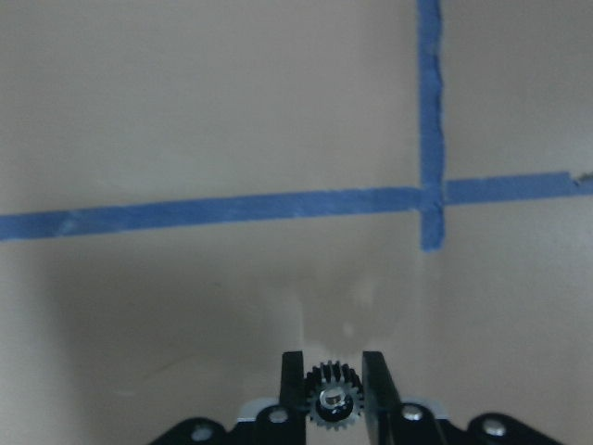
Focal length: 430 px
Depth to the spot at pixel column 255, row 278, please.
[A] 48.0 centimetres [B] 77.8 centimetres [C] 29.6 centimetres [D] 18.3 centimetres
[D]
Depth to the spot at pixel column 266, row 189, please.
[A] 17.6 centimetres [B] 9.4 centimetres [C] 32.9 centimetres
[A]
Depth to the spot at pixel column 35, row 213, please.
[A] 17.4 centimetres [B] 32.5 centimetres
[A]
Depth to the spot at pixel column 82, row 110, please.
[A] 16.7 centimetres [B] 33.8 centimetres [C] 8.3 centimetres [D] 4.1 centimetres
[A]
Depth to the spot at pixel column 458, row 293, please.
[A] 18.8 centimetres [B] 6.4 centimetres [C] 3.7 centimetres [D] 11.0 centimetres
[A]
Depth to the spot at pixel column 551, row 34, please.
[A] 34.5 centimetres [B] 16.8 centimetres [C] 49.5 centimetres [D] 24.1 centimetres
[B]
